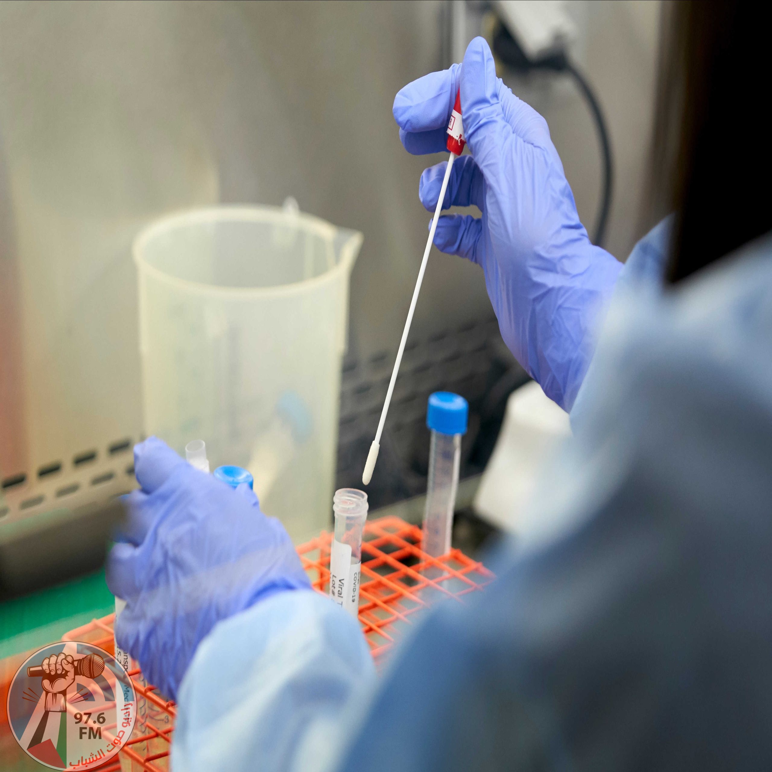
Operator: distance from the white nasal swab at <455, 153> to the clear plastic container at <249, 346>?
Options: 34.5 centimetres | 9.2 centimetres | 17.8 centimetres
Robot: 17.8 centimetres
Operator: Who is nearer to the camera, the blue nitrile glove at <511, 220> or the clear plastic container at <249, 346>?
Options: the blue nitrile glove | the clear plastic container
Robot: the blue nitrile glove
